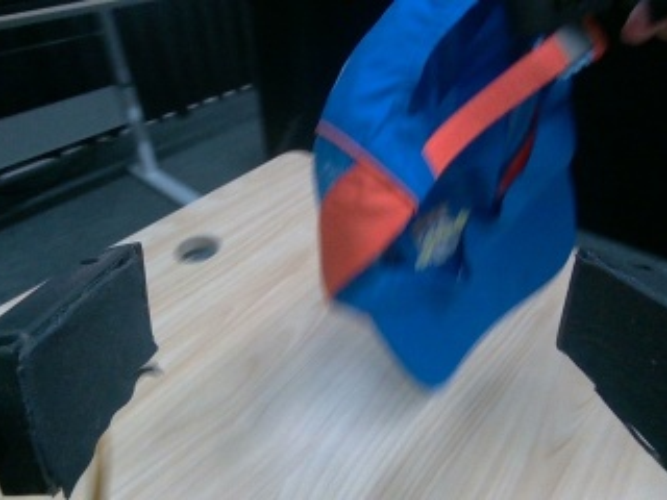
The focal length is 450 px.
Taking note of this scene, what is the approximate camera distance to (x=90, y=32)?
1747mm

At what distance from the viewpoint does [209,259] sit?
19.48 inches

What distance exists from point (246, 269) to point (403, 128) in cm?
32.1

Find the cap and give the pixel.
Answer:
[455,196]

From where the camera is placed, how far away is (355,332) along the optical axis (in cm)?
41.1

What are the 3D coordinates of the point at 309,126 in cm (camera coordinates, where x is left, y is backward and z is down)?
(8.7, -160.8, -44.1)

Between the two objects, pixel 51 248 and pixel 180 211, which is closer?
pixel 180 211

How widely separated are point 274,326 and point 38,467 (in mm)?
361

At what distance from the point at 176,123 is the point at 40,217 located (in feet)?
2.870

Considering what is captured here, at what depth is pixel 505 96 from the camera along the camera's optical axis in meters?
0.195

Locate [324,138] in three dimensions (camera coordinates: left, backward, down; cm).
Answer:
(0.4, -20.2, -5.0)

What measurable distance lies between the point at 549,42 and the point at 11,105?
6.546 ft

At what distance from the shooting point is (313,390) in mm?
363

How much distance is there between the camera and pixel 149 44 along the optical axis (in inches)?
81.00

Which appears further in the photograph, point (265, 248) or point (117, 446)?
point (265, 248)

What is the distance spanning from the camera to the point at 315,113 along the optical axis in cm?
158.0

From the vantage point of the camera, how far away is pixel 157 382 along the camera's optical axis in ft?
1.210

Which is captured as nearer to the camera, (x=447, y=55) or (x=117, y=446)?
(x=447, y=55)
